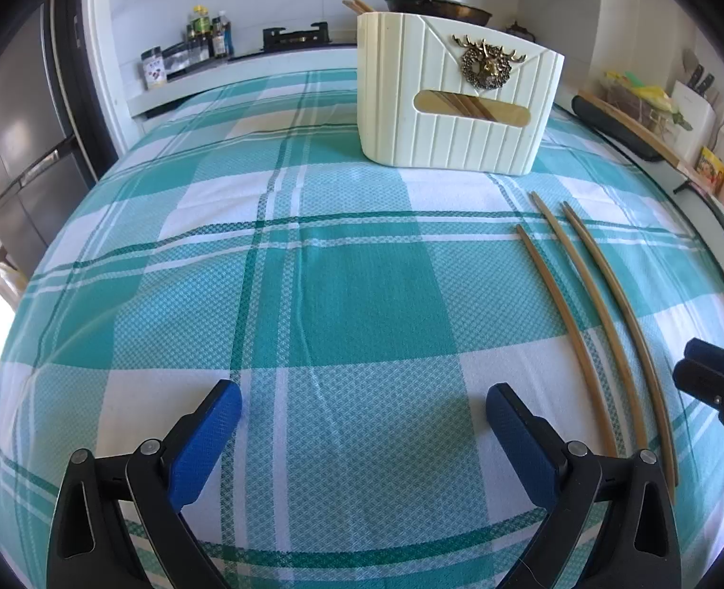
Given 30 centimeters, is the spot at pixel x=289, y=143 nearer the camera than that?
Yes
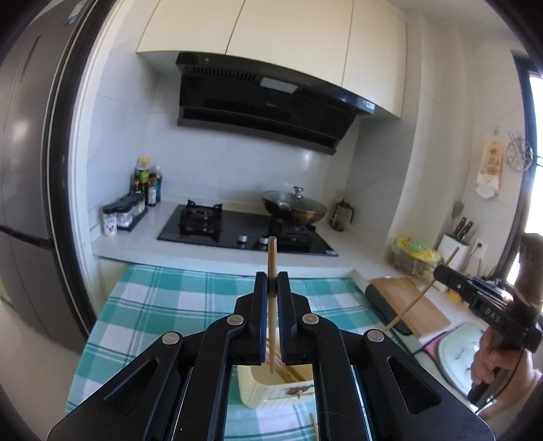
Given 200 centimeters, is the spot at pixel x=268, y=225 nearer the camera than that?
Yes
